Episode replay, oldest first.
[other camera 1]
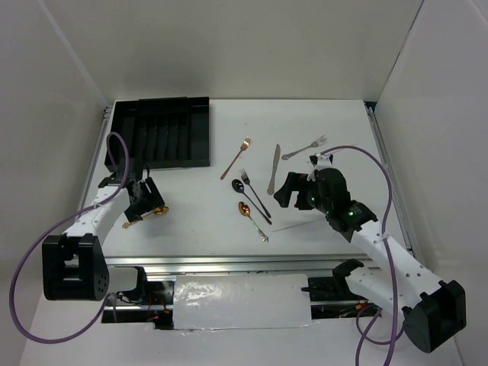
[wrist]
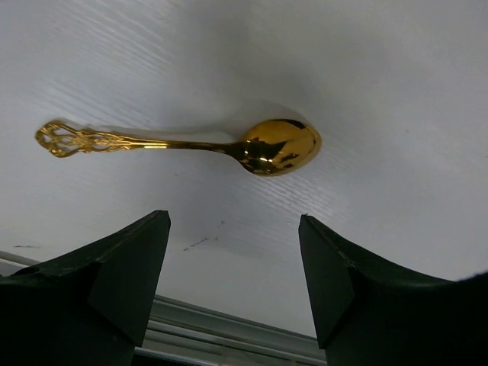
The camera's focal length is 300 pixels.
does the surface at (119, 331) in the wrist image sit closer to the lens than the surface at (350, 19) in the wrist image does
yes

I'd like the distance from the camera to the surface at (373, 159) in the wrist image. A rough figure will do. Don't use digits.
nineteen centimetres

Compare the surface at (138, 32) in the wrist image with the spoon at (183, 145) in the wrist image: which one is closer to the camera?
the surface at (138, 32) in the wrist image

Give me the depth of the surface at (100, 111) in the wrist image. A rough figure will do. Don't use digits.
sixteen centimetres

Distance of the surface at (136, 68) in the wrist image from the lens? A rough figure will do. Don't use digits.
fifteen centimetres

